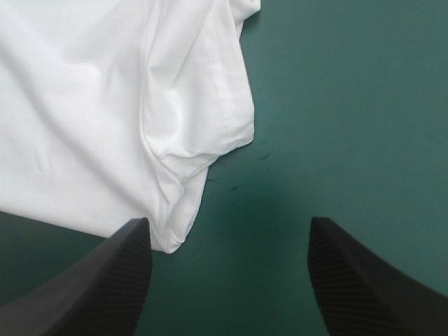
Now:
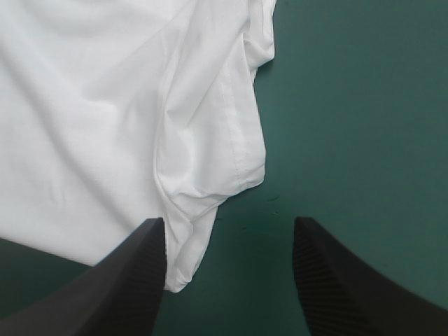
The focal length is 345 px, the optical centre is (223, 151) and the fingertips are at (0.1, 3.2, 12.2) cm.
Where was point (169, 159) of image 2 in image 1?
[155, 119]
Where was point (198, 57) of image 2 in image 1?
[180, 10]
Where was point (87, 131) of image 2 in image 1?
[70, 95]
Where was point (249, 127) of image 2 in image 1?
[236, 82]
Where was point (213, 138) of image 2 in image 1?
[199, 95]
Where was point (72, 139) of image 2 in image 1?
[55, 104]
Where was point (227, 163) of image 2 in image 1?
[215, 121]
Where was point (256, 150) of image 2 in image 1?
[244, 106]
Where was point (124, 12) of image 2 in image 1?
out of view
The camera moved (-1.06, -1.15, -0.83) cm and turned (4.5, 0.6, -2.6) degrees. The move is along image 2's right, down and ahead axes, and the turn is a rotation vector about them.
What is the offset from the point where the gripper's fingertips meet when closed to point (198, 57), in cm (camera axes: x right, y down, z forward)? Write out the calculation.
Match in image 1: (180, 10)
Lens distortion: small
Corrected for the turn = (180, 10) rotated by (-4.5, -0.6, 2.6) degrees = (183, 39)
Parallax in y = 39 − 57 = -18 px
Pixels from centre = 39 − 151 = -112 px
Depth = (focal length × move down − pixels from centre × move ahead) / parallax = (345 × (-1.15) − (-112) × (-0.83)) / (-18) = (-396.75 − 92.96) / (-18) = -489.71 / (-18) = 27.2 cm
Right of the camera = (x − centre x) × depth / focal length = (198 − 223) × 27.2 / 345 = -2.0 cm
Down from the camera = (y − centre y) × depth / focal length = (57 − 151) × 27.2 / 345 = -7.4 cm
Offset = (right, down, depth) − fingertips = (-2.0, -7.4, 27.2) − (0.1, 3.2, 12.2) = (-2.1, -10.6, 15.0) cm
Between the fingers? no
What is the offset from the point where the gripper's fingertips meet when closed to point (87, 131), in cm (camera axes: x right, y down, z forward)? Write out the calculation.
Match in image 1: (70, 95)
Lens distortion: small
Corrected for the turn = (70, 95) rotated by (-4.5, -0.6, 2.6) degrees = (69, 115)
Parallax in x = 69 − 87 = -18 px
Pixels from centre = 69 − 223 = -154 px
Depth = (focal length × move right − pixels from centre × move ahead) / parallax = (345 × (-1.06) − (-154) × (-0.83)) / (-18) = (-365.7 − 127.82) / (-18) = -493.52 / (-18) = 27.4 cm
Right of the camera = (x − centre x) × depth / focal length = (87 − 223) × 27.4 / 345 = -10.8 cm
Down from the camera = (y − centre y) × depth / focal length = (131 − 151) × 27.4 / 345 = -1.6 cm
Offset = (right, down, depth) − fingertips = (-10.8, -1.6, 27.4) − (0.1, 3.2, 12.2) = (-10.9, -4.8, 15.2) cm
Between the fingers? no
